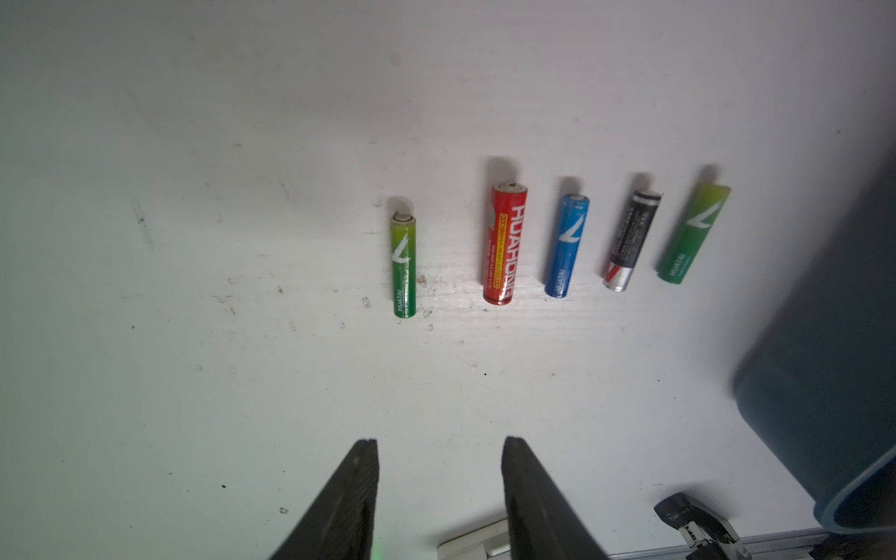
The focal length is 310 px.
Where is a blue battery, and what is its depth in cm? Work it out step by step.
Location: (574, 208)
Opposite edges: (556, 297), (577, 194)
Span in the image = √((577 − 556)² + (297 − 194)²) = 105 px
Physical span ≈ 4.3 cm
Distance from the camera = focal length × physical span / span in the image = 310 × 4.3 / 105 = 12.7 cm
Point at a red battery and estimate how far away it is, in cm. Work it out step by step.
Location: (508, 193)
Opposite edges: (497, 305), (510, 181)
Span in the image = √((510 − 497)² + (305 − 181)²) = 125 px
Physical span ≈ 4.9 cm
Distance from the camera = focal length × physical span / span in the image = 310 × 4.9 / 125 = 12.2 cm
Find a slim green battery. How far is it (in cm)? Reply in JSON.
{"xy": [710, 195], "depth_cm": 13.0}
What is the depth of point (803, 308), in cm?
16.5
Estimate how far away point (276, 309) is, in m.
0.141
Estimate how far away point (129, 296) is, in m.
0.130
